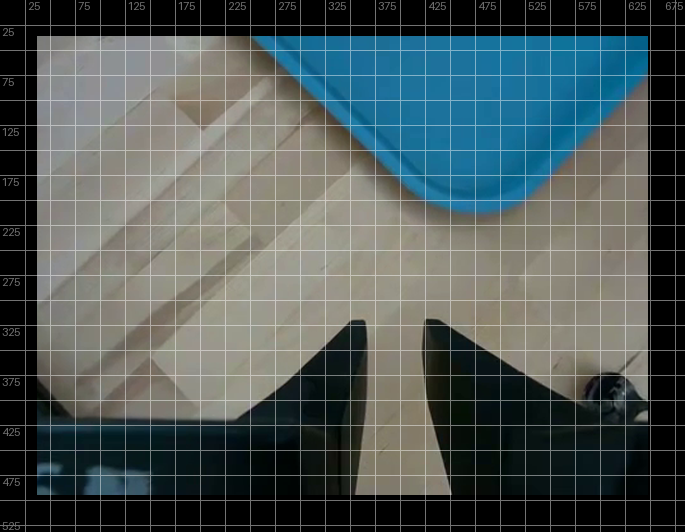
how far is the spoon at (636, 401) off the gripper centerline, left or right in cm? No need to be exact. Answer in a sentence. The off-center distance of the spoon at (636, 401) from the gripper centerline is 18 cm to the right.
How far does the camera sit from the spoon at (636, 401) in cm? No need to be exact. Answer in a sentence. From the lens, the spoon at (636, 401) is about 27 cm away.
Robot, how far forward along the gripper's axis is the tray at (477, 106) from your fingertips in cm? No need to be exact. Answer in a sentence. In the pointing direction, the distance still to close between the jaws and the tray at (477, 106) is 23 cm.
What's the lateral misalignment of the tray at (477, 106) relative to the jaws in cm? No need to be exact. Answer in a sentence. The left/right displacement of the tray at (477, 106) relative to the tool tip is 8 cm to the right.
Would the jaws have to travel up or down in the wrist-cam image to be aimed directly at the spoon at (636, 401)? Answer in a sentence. In the camera picture, the vertical way to aim at the spoon at (636, 401) is down.
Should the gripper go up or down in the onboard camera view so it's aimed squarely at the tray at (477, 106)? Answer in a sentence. In the camera picture, the jaws need to travel toward the tray at (477, 106) by going up.
